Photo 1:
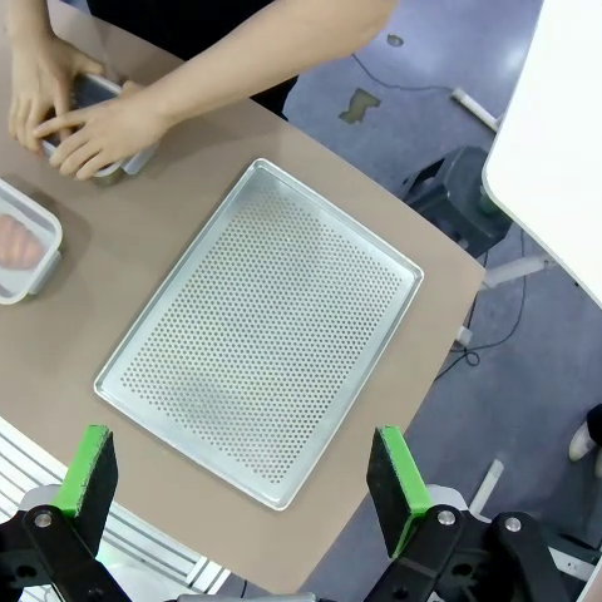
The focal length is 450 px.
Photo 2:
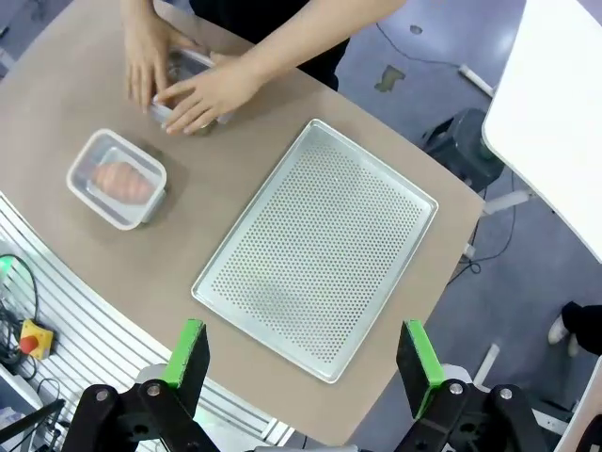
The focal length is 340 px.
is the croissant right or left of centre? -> Left
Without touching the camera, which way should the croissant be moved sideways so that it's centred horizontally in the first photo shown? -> Right
